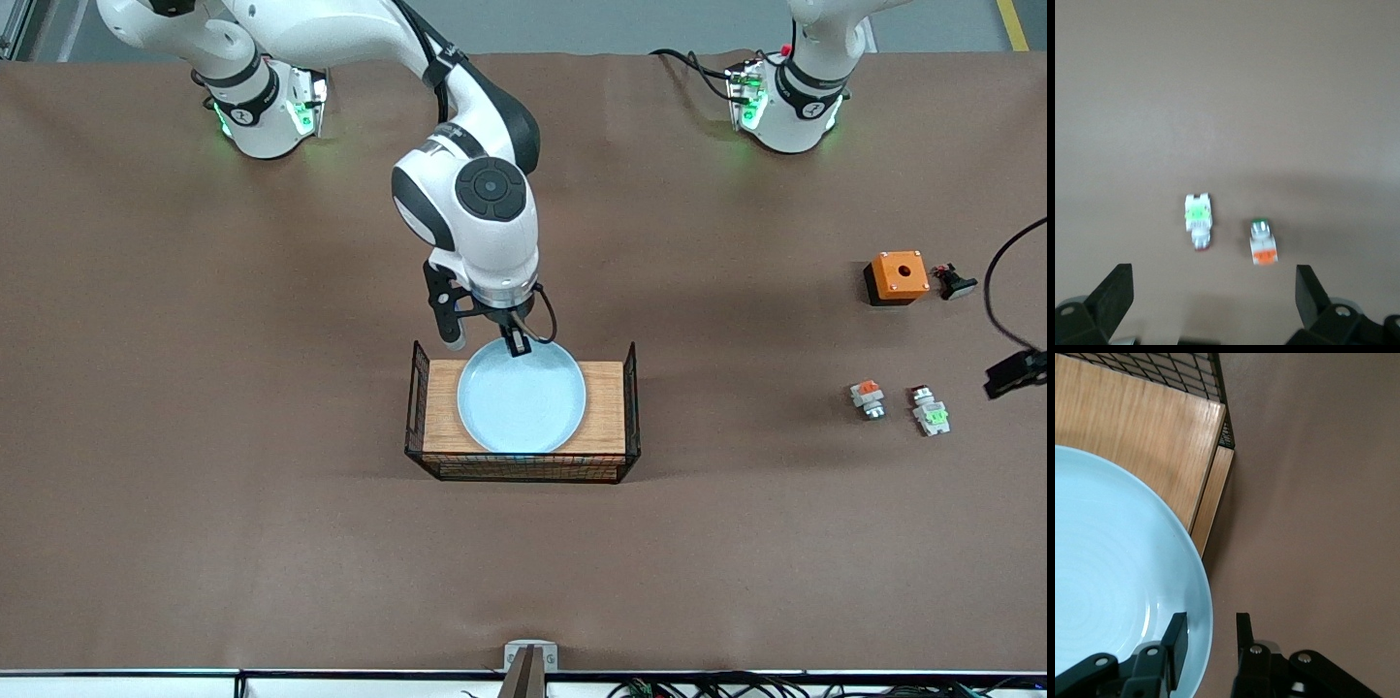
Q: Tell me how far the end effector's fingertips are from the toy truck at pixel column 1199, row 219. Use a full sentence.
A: The separation between the fingertips and the toy truck at pixel column 1199, row 219 measures 25.2 cm.
